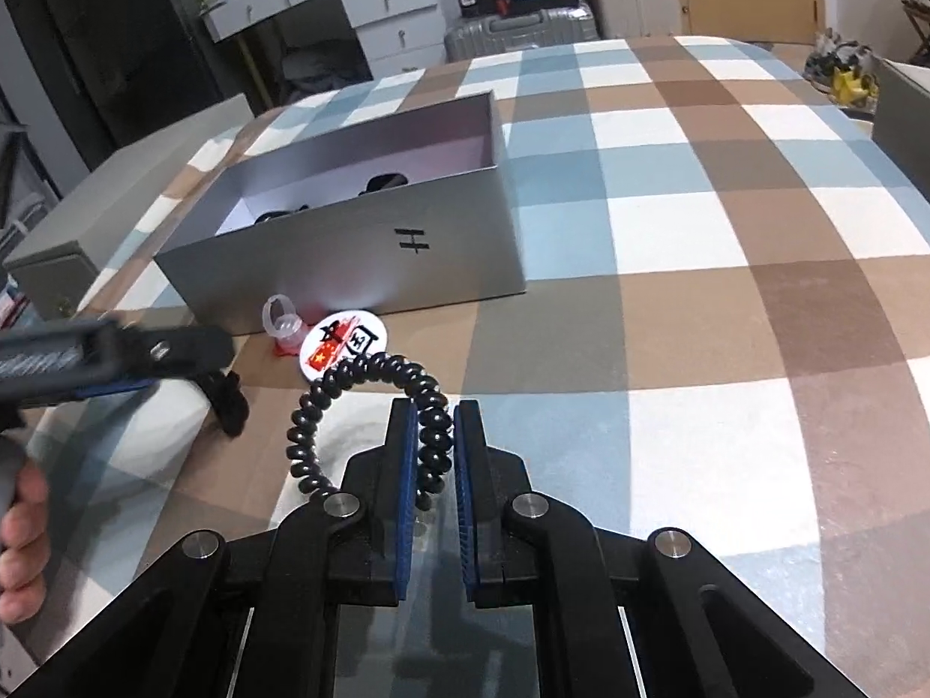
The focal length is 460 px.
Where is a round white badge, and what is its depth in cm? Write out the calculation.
Position in the image: (350, 333)
Edges: (299, 357), (382, 323)
Apparent span = sqrt((382 - 299)^2 + (357 - 323)^2) = 90 px
True span: about 4.2 cm
Distance = focal length * true span / apparent span = 460 * 4.2 / 90 = 21.5 cm
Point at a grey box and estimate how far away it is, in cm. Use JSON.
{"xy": [430, 242], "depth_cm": 18.8}
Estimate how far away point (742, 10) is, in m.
1.437
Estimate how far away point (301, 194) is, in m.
0.288
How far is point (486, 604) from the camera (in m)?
0.066
